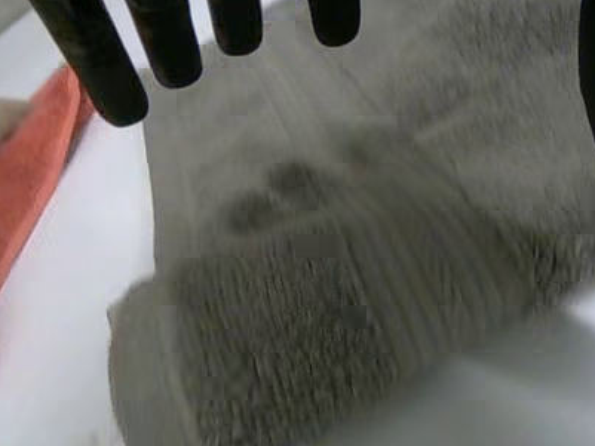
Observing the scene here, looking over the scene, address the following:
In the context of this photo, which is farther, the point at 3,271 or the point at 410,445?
the point at 3,271

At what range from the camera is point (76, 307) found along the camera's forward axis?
0.255m

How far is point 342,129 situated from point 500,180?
76mm

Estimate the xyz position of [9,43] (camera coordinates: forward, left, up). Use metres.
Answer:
(0.604, 0.284, 0.178)

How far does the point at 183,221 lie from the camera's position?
0.817ft

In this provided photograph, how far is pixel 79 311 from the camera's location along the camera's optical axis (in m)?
0.253

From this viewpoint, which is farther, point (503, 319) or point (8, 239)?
point (8, 239)

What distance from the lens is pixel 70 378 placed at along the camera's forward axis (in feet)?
0.749

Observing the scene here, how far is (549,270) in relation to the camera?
0.164 meters

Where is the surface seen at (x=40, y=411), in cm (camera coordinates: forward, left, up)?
(22.4, 9.6, -7.1)

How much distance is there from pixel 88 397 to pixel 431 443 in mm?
129

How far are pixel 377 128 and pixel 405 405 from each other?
0.375ft

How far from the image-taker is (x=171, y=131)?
0.306 meters

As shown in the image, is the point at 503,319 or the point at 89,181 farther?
the point at 89,181

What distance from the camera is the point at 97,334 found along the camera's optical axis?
238mm

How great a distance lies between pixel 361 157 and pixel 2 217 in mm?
204

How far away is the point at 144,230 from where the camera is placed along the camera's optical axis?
0.882 feet

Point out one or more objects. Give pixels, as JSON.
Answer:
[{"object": "towel", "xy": [358, 308]}]
